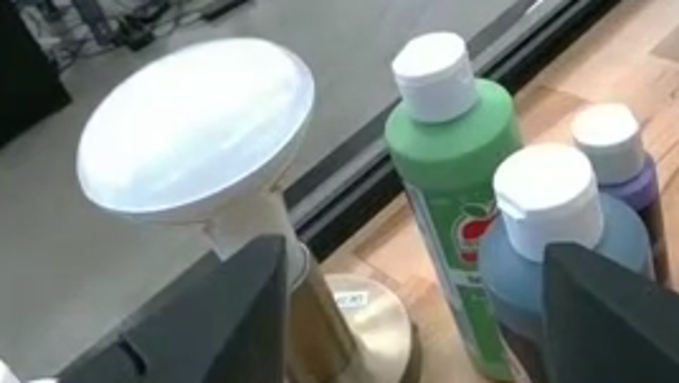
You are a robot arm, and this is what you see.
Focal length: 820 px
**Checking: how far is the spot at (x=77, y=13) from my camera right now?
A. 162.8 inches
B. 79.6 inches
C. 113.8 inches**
C

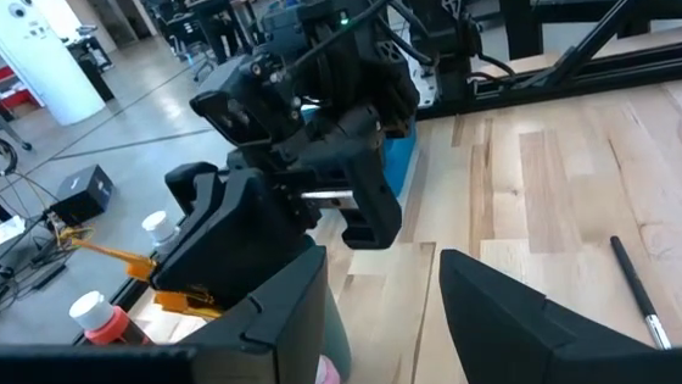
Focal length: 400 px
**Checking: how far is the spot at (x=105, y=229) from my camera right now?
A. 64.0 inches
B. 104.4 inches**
B

